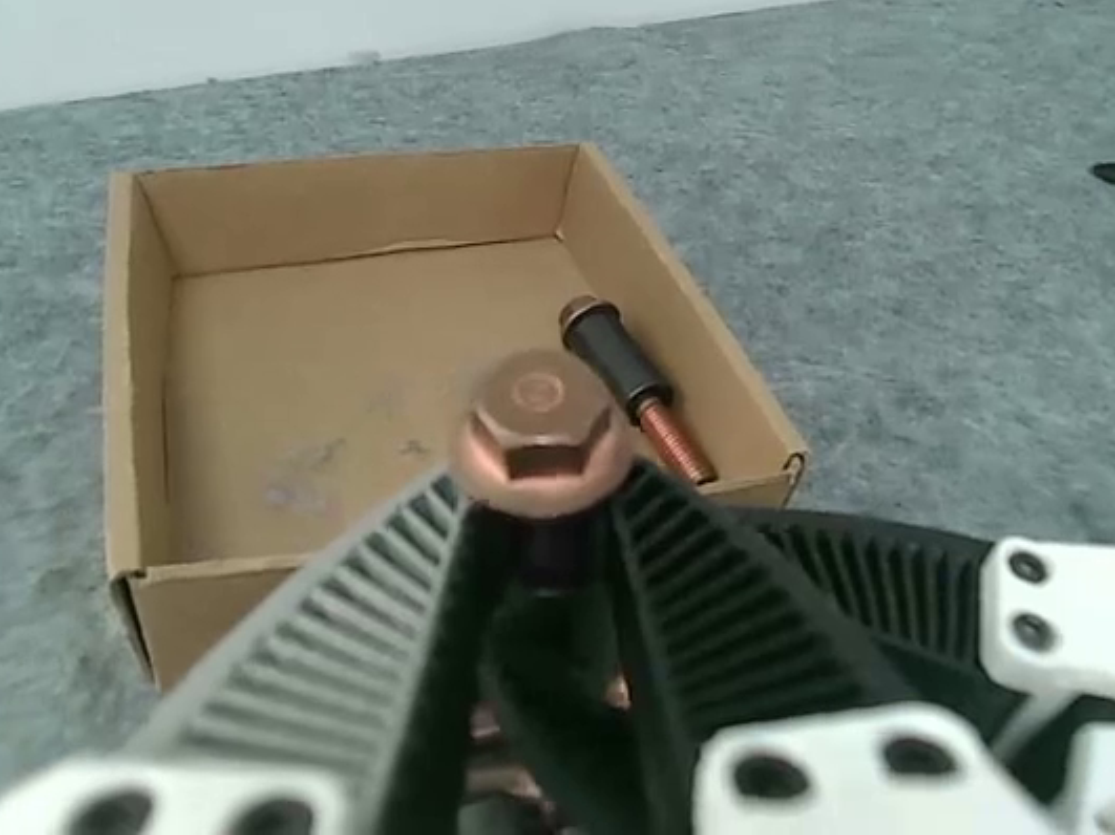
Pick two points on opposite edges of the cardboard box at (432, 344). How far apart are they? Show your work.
Physical size ≈ 17.3 cm
Endpoints: (105, 441), (683, 270)
Apparent size = √((683 - 105)² + (441 - 270)²) = 603 px
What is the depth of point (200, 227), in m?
0.33
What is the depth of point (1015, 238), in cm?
42.6
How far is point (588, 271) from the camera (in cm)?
36.5
